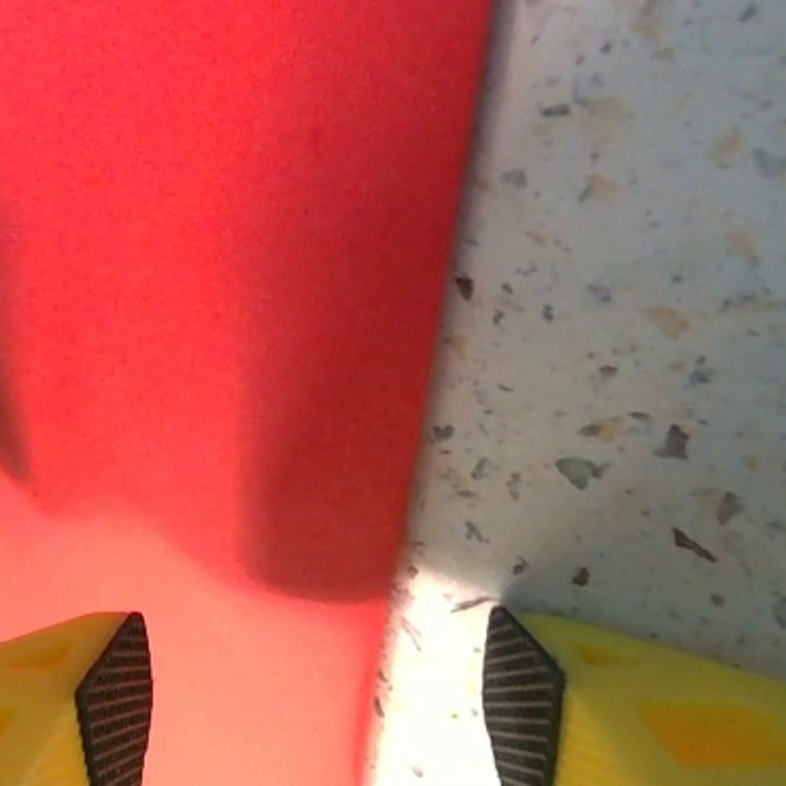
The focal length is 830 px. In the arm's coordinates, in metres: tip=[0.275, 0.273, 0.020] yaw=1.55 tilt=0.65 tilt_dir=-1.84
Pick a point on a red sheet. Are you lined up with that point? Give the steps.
Red sheet: at (198, 43)
Where the gripper would land if lowered straight down: (377, 600)
Gap right in the image ≈ -0.024 m
Gap up in the image ≈ 0.066 m
Image right, in the arm's axes = (cos(yaw), sin(yaw)) = (cos(1.55), sin(1.55)) = (0.021, 1.000)
Image up, in the arm's axes = (-sin(yaw), cos(yaw)) = (-1.000, 0.021)
Move = gap right · image right + gap up · image up = -0.024 · (0.021, 1.000) + 0.066 · (-1.000, 0.021) = (-0.067, -0.023) m
Target = tip + move = (0.275, 0.273) + (-0.067, -0.023) = (0.208, 0.250) m
Distance to move = √((-0.067)² + (-0.023)²) = 0.071 m
Lined up (within 0.02 m)? 0.071 ≥ 0.02, so no
